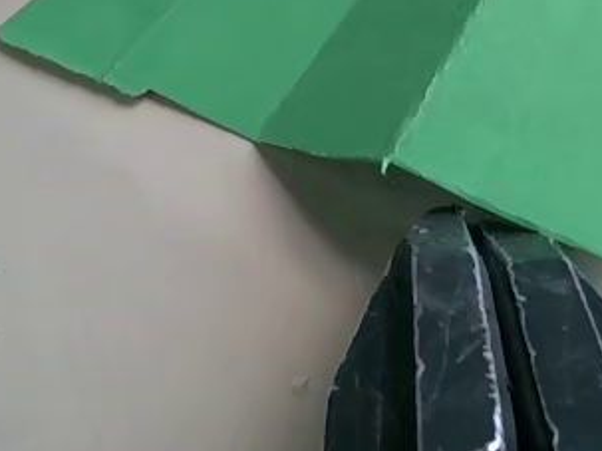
Along the camera's viewing axis, point (90, 78) is 0.15 m out.
Between point (116, 229) and point (304, 394), the object deeper in the scene is point (116, 229).
Comparing point (42, 249) with point (577, 6), the nearer to the camera is point (577, 6).
The distance from the camera to point (306, 239) is 0.12 m.
Point (304, 394) and point (577, 6) sit about 0.07 m from each other.
Point (68, 418) has a depth from the camera of 0.12 m.
The vector from point (116, 229) to point (68, 418) has a length of 0.03 m.
